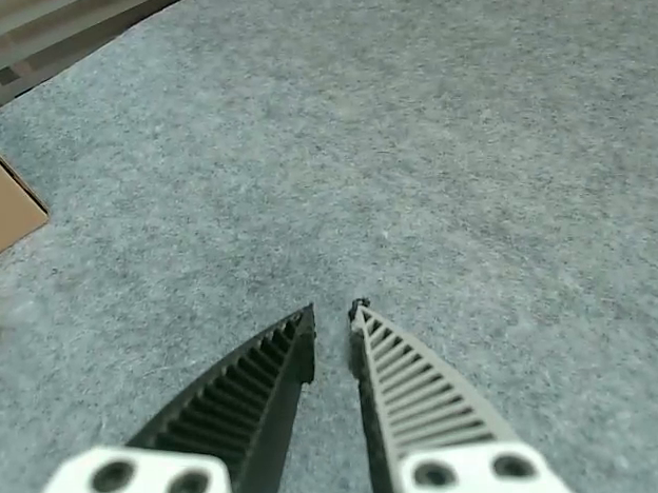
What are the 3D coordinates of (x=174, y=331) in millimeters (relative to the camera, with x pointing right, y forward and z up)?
(-71, 220, -39)

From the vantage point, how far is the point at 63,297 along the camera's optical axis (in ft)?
0.777

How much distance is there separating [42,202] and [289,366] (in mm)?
225

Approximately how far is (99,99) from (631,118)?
1.120ft

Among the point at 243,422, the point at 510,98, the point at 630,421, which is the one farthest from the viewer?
the point at 510,98

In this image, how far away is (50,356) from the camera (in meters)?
0.218

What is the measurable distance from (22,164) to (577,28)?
1.253 ft

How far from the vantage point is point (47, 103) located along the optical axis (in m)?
0.339

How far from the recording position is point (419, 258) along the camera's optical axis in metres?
0.231

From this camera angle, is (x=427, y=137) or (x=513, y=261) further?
(x=427, y=137)

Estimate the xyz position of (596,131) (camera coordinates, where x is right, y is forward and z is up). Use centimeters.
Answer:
(15.1, 27.1, 6.5)

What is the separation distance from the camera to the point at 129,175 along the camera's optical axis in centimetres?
28.6

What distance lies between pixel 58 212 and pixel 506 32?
31.7 cm

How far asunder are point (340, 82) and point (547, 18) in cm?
16.1

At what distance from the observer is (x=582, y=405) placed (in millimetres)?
183

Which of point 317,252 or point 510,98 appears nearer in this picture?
point 317,252

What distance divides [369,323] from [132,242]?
17.5cm

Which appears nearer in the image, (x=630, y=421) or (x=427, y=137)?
(x=630, y=421)

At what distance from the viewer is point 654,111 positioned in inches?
10.88

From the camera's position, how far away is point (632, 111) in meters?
0.278

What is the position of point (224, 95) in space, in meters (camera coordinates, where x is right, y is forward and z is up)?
(-0.072, 0.325, 0.103)

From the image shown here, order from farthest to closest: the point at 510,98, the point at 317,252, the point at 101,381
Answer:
the point at 510,98 > the point at 317,252 > the point at 101,381

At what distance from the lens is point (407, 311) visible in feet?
0.704
